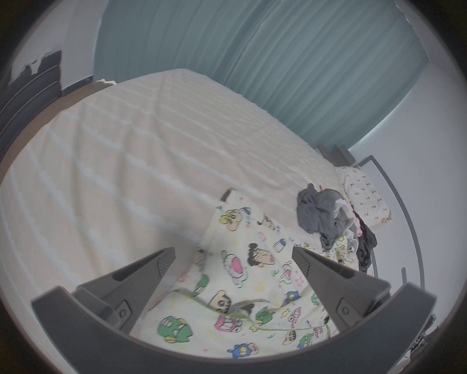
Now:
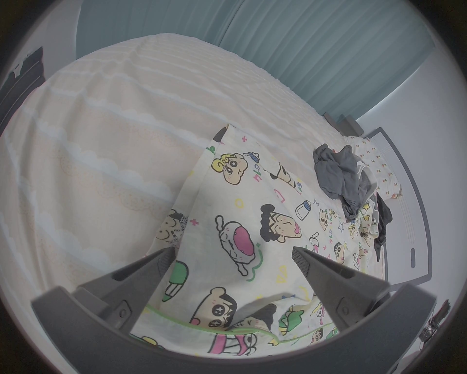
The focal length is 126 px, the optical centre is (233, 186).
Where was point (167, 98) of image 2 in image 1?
[189, 162]
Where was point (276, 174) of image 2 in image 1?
[261, 221]
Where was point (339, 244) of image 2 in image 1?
hidden
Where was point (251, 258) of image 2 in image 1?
[240, 275]
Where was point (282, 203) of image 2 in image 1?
[263, 242]
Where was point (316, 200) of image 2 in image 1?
[291, 237]
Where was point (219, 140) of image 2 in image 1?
[224, 200]
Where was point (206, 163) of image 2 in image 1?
[217, 218]
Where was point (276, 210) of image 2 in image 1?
[258, 247]
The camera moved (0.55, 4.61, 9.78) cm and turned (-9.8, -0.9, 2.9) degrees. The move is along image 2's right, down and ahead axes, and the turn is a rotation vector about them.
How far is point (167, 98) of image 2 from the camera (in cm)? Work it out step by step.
Same point in image 1: (189, 162)
Lens distortion: too large to triangulate
Estimated depth ≈ 15.8 cm
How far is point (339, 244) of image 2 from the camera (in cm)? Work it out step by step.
Same point in image 1: hidden, so can't triangulate
Estimated depth ≈ 20.1 cm
